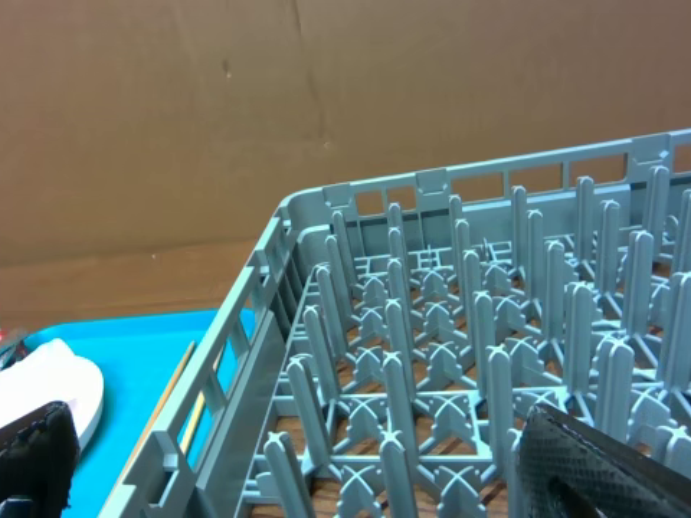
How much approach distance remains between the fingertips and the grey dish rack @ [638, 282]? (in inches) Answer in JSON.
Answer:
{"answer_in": 7.7}
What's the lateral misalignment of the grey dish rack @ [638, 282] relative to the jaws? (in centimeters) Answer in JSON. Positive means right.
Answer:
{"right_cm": 21.9}
